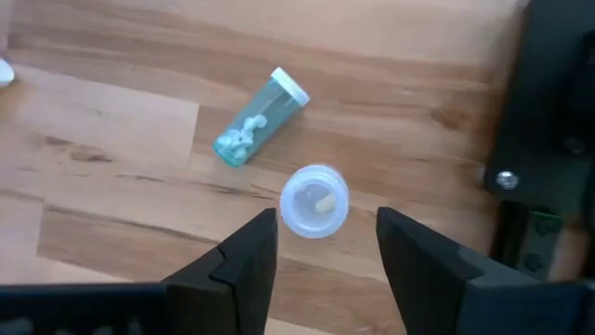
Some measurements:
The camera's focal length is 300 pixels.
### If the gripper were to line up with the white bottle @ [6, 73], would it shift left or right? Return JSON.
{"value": "left"}

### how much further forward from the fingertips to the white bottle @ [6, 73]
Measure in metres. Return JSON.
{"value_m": 0.117}

